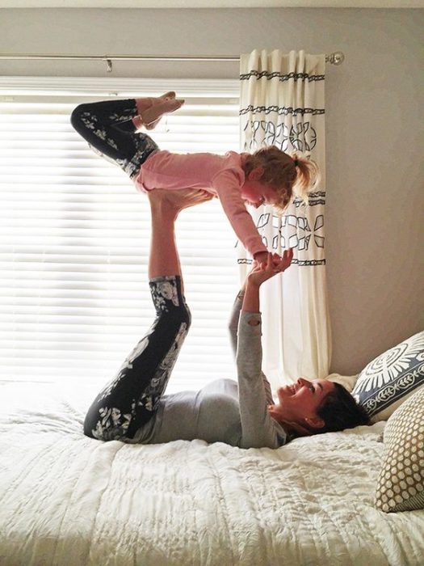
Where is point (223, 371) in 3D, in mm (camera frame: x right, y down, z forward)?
(58, 450, 2779)

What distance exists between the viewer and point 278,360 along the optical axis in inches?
99.9

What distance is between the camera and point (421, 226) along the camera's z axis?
8.86ft

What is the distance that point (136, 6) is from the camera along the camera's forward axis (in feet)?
8.80

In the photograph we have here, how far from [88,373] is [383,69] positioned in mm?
2127

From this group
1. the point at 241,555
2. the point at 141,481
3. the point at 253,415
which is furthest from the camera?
the point at 253,415

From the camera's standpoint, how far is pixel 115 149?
195 centimetres

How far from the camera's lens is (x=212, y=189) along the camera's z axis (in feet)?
6.36

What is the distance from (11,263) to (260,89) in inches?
60.5

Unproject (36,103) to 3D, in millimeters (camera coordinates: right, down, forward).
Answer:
(-908, -931, 2832)

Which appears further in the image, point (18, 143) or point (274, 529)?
point (18, 143)

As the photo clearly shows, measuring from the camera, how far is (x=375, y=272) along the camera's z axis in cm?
271

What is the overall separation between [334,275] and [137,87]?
135 centimetres

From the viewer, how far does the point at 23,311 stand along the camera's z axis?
2.86 metres

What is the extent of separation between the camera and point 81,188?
111 inches

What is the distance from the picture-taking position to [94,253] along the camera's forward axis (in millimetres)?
2820

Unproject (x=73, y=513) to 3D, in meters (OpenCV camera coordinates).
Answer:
(-0.30, 0.50, 1.19)

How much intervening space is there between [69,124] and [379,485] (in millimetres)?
2340

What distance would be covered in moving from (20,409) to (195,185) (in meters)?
1.01

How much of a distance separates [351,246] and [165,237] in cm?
113

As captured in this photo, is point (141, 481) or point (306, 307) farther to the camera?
point (306, 307)

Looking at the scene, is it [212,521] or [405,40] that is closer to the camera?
[212,521]

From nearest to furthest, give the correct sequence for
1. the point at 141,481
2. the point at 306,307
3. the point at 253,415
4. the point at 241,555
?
the point at 241,555 < the point at 141,481 < the point at 253,415 < the point at 306,307
